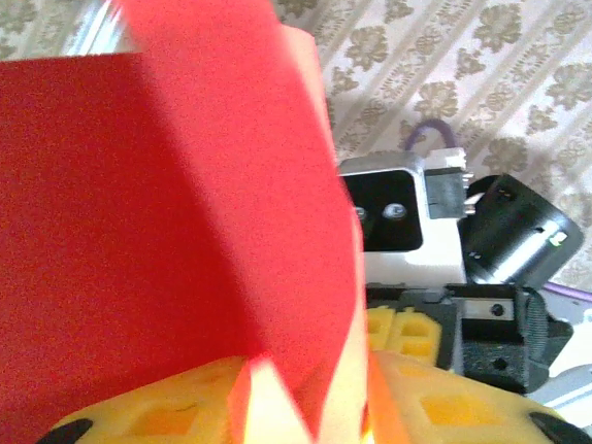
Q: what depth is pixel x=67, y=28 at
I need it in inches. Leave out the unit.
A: 26.6
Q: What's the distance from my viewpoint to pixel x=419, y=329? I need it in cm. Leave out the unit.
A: 16.2
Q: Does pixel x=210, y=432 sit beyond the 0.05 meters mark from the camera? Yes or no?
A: yes
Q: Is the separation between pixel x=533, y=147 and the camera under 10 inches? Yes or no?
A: no
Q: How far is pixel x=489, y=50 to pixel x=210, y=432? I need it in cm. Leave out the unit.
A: 68.9
